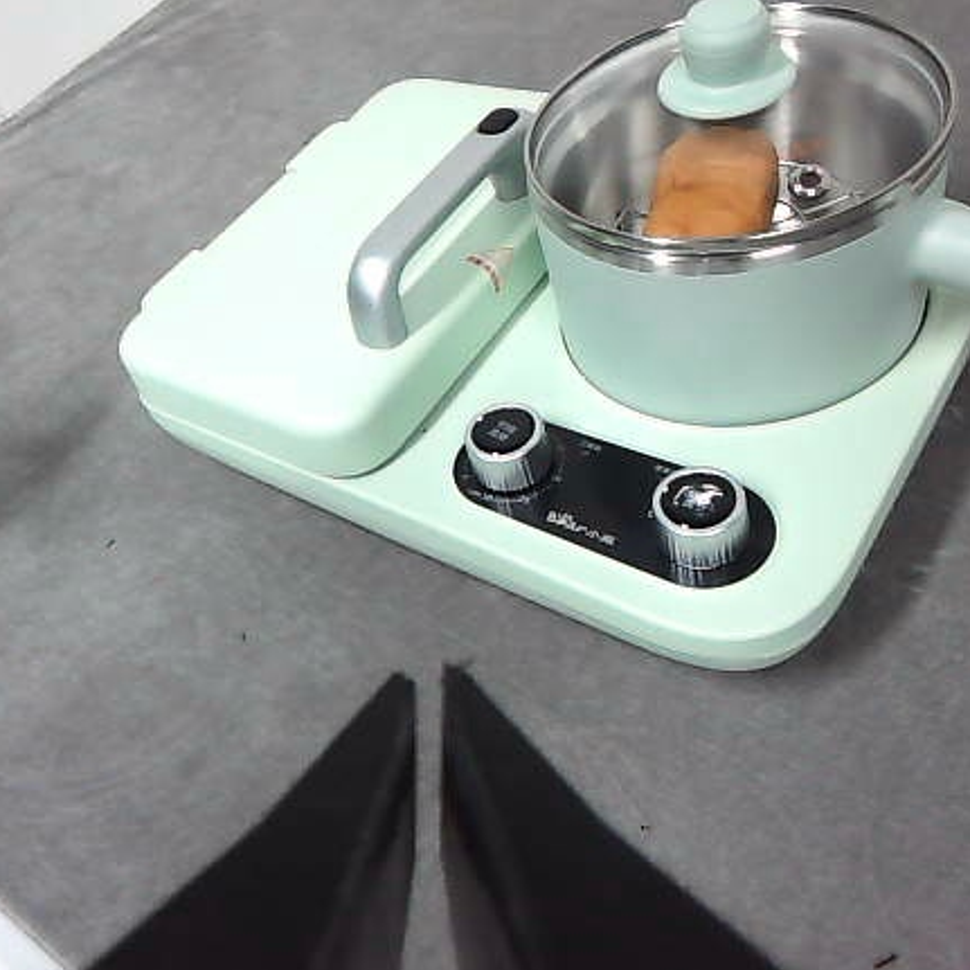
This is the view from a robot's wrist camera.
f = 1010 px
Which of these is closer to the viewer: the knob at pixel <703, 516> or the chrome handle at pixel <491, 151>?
That's the knob.
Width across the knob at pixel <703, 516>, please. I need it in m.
It measures about 0.032 m.
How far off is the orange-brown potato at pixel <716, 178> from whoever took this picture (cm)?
It's 37.8 cm away.
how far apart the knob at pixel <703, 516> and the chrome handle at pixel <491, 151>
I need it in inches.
roughly 7.7 in
